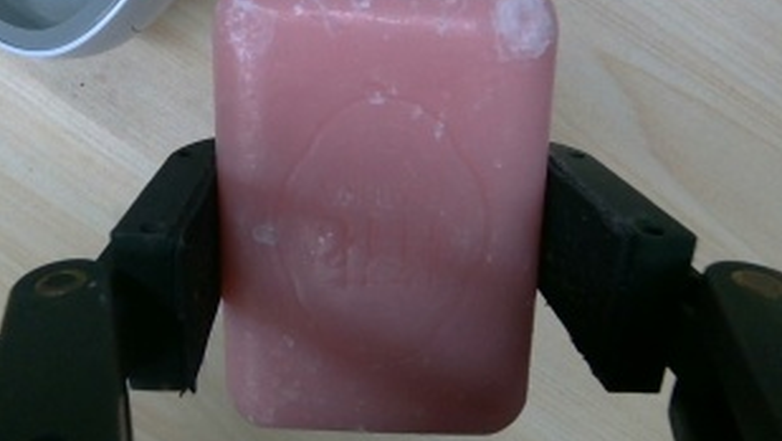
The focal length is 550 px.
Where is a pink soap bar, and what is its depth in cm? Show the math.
Pixel: (383, 72)
Endpoints: (221, 204), (540, 204)
Size in pixels = 540 − 221 = 319 px
Actual size ≈ 4.7 cm
Distance from the camera = focal length × actual size ÷ size in pixels = 550 × 4.7 ÷ 319 = 8.1 cm
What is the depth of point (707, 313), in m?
0.065
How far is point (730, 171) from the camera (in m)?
0.180
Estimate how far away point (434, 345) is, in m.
0.082
